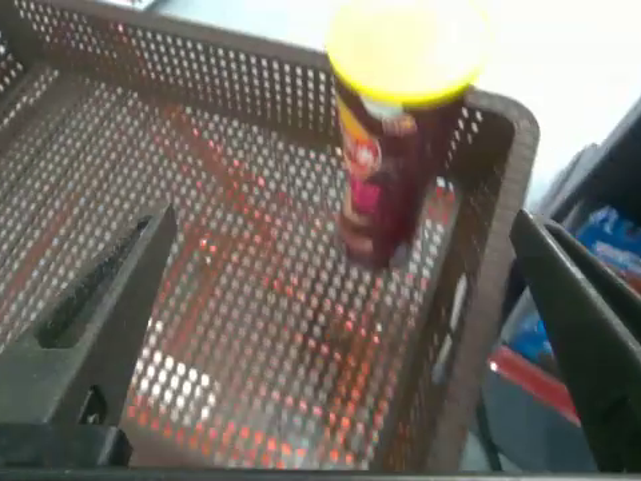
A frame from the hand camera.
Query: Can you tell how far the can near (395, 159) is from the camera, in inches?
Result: Looks like 7.6 in.
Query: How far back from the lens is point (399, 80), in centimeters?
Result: I'd say 16.0 cm.
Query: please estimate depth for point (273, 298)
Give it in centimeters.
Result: 36.5 cm.
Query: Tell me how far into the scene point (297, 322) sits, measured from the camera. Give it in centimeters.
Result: Maybe 35.6 cm.
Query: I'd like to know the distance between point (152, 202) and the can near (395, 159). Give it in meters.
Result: Close to 0.290 m.
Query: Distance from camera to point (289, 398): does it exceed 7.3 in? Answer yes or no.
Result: yes
